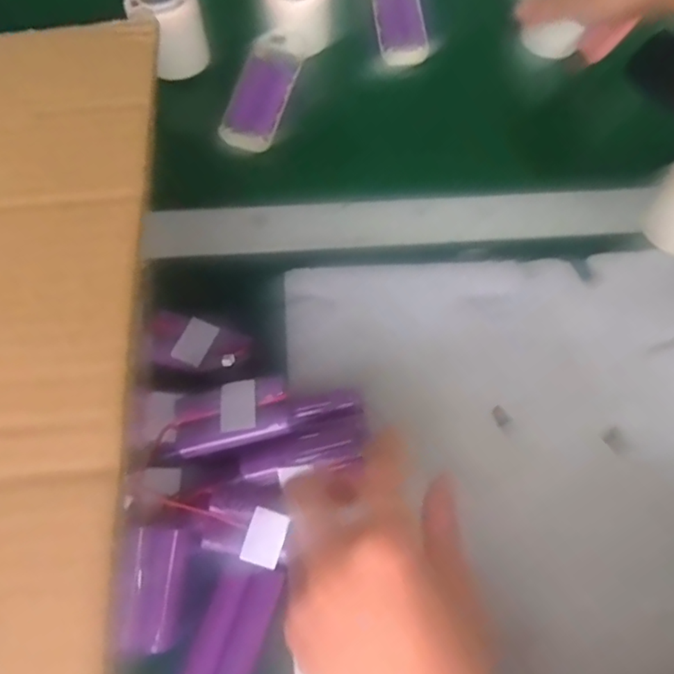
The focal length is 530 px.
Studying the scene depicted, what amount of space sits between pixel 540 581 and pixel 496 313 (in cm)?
17.3

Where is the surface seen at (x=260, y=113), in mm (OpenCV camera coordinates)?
(-61, -182, 442)

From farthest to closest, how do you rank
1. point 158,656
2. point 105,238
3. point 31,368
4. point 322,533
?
1. point 158,656
2. point 322,533
3. point 105,238
4. point 31,368

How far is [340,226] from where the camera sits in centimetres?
41.0

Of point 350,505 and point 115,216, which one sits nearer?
point 115,216

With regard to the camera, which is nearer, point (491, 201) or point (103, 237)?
point (103, 237)

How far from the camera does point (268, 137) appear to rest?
0.434 meters

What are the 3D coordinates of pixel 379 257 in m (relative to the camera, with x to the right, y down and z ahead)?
(0.031, -0.058, 0.390)

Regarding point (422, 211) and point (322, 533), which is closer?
point (322, 533)

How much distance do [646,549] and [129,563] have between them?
29.7 cm

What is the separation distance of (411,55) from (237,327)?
29.4 cm

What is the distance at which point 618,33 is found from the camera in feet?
1.425

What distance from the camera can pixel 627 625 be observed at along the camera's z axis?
0.940 ft

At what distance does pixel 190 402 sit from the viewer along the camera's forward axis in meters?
0.324

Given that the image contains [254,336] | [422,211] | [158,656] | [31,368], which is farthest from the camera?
[422,211]

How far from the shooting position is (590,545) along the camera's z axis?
1.017 feet

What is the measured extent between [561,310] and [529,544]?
6.36 inches

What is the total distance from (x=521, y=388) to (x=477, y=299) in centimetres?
6.8

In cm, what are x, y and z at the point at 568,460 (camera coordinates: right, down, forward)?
(14.9, 7.9, 33.8)

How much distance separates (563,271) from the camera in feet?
1.263

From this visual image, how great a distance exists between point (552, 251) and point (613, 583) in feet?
0.740

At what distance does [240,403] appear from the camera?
31.0cm

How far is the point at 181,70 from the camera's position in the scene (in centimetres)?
45.6
